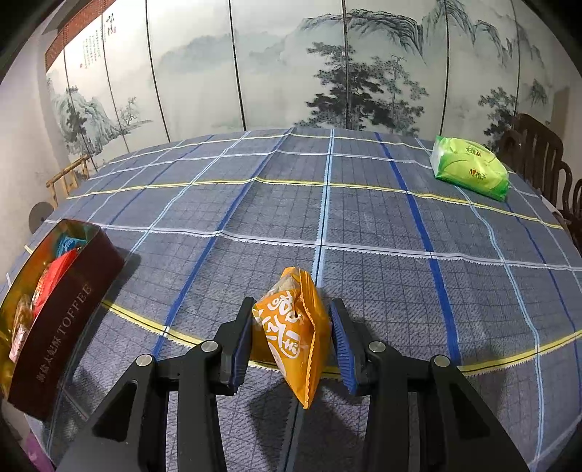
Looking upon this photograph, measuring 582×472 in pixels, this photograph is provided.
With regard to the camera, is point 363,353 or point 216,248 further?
point 216,248

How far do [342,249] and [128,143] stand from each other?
1.695 meters

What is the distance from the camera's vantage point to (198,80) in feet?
2.695

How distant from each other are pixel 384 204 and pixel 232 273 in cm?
18.0

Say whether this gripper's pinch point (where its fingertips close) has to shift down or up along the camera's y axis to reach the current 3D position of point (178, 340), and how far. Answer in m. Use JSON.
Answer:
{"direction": "down", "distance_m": 0.032}

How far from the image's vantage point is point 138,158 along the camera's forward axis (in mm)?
511

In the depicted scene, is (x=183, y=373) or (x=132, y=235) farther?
(x=132, y=235)

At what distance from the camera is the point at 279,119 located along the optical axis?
0.941 m

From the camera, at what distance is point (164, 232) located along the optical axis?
231 millimetres

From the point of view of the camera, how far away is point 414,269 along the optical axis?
6.71 inches

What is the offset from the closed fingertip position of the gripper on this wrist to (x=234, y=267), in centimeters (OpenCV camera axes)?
(-5.0, -1.8, 5.8)

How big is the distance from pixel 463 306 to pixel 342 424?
12.9cm

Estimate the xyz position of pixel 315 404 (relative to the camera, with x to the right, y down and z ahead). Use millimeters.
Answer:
(14, 92, 106)

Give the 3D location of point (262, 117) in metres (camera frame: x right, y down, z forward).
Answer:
(-0.141, -0.621, 0.944)

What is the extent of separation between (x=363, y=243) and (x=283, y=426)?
0.162 metres

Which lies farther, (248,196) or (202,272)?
(248,196)

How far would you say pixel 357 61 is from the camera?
0.671m

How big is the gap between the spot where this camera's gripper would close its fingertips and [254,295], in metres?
0.046

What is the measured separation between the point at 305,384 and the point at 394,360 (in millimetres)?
36

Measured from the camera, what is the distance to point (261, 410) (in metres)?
0.104

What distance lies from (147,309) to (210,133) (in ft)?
3.756

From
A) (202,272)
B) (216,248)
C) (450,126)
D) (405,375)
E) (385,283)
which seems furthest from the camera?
(450,126)

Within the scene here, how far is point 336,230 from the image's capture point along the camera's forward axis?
0.212 metres

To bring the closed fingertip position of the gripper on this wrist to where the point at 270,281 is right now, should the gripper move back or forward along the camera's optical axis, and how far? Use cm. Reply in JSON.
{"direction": "forward", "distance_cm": 4.5}

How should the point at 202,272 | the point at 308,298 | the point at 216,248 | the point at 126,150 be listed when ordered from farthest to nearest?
the point at 126,150 → the point at 216,248 → the point at 202,272 → the point at 308,298

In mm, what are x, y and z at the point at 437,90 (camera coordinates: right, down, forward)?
(680, -725, 684)

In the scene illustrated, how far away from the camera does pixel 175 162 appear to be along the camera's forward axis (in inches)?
16.13
